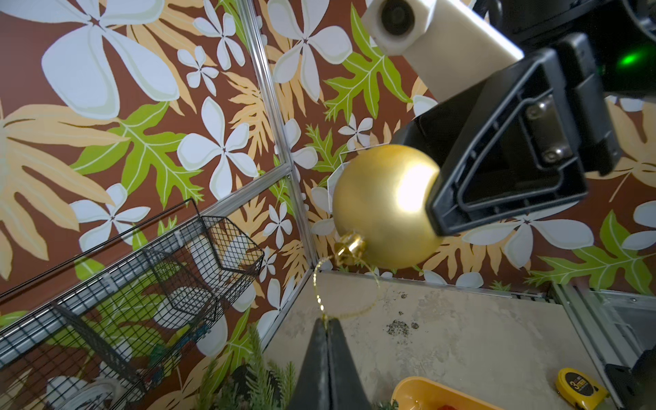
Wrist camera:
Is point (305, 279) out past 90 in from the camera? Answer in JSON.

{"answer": false}

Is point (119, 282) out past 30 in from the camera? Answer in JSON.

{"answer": false}

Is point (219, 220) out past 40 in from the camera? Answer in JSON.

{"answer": false}

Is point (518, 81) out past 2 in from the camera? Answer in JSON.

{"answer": true}

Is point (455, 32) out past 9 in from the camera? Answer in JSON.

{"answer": false}

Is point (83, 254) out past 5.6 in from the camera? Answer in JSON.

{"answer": true}

